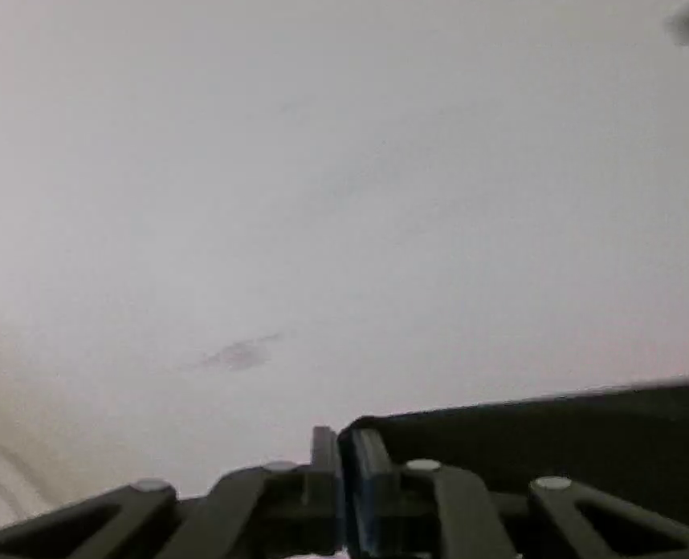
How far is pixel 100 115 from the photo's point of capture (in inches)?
15.38

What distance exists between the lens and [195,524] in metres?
0.07

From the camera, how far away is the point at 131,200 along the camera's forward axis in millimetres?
420

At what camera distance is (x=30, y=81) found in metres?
0.39

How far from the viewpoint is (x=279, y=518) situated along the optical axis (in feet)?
0.29

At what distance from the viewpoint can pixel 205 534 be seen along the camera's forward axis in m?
0.07

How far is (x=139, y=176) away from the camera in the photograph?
1.340 ft

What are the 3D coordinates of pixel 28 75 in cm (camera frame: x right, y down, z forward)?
(-23.8, -15.7, 38.9)

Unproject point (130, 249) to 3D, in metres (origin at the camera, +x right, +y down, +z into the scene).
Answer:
(-0.166, -0.025, 0.443)

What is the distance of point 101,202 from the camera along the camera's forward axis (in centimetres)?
42.8

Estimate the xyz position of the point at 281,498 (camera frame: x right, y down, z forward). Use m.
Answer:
(-0.010, 0.037, 0.095)

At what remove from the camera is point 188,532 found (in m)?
0.07
